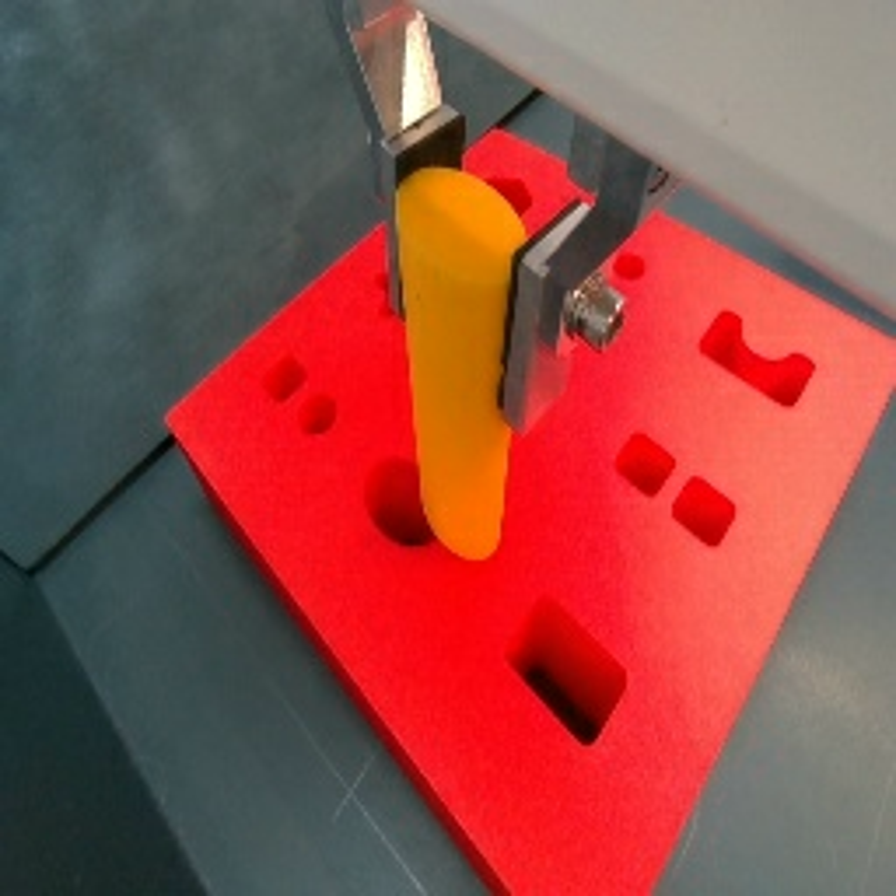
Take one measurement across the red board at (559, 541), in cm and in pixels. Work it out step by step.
Physical size ≈ 23.8 cm
Opposite edges: (217, 370), (768, 645)
Size in the image = √((768 − 217)² + (645 − 370)²) = 616 px
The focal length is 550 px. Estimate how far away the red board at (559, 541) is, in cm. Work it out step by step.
Distance from the camera = focal length × physical size / size in the image = 550 × 23.8 / 616 = 21.2 cm
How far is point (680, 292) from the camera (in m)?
0.26
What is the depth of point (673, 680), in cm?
17.4
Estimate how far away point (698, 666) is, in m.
0.17
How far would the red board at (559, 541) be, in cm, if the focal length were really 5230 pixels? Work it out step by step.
Distance from the camera = focal length × physical size / size in the image = 5230 × 23.8 / 616 = 202.1 cm
